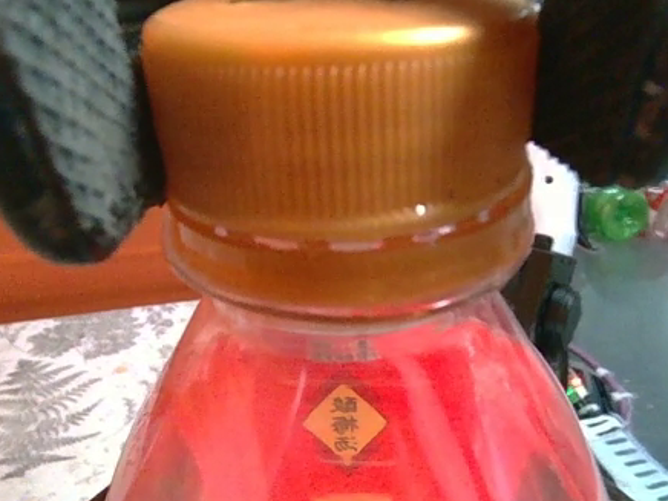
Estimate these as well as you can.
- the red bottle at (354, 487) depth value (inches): 2.3
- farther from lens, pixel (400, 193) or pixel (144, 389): pixel (144, 389)
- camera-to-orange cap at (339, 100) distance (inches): 1.9
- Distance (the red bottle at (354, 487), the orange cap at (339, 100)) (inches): 1.5
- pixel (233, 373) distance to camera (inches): 2.5
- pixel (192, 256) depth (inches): 2.5
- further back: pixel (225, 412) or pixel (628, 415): pixel (628, 415)
